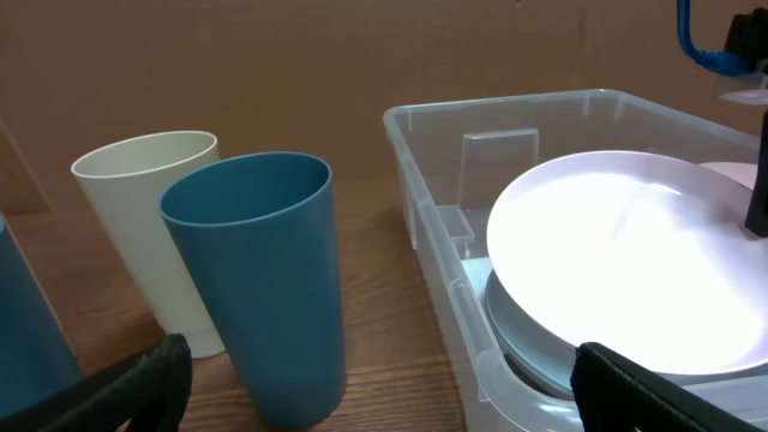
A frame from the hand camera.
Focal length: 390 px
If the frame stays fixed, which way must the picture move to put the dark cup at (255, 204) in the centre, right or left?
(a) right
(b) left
a
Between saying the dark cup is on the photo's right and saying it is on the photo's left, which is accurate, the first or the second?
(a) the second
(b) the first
a
